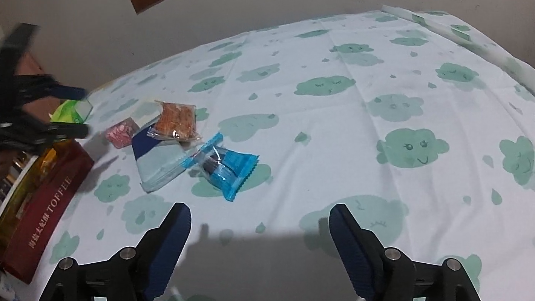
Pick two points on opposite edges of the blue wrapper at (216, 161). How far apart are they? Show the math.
Physical size ≈ 4.8 cm
Edges: (198, 149), (245, 180)
Size in the image = sqrt((245 - 198)^2 + (180 - 149)^2) = 56 px
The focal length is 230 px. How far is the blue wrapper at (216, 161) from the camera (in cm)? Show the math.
Depth = focal length * physical size / size in the image = 230 * 4.8 / 56 = 19.7 cm
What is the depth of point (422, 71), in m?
0.230
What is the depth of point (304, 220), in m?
0.147
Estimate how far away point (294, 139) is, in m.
0.208
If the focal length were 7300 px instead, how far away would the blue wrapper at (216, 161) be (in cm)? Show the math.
Depth = focal length * physical size / size in the image = 7300 * 4.8 / 56 = 625.7 cm
